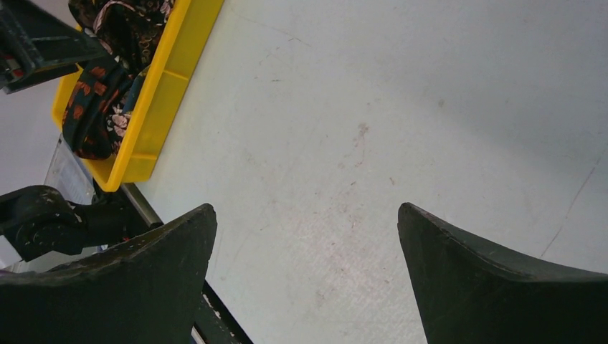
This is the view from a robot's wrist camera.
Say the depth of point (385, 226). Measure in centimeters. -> 27.7 cm
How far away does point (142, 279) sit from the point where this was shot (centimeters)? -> 8.4 cm
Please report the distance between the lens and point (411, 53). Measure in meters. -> 0.273 m
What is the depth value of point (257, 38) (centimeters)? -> 36.9 cm
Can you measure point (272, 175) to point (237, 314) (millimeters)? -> 173 mm
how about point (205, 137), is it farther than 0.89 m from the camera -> no
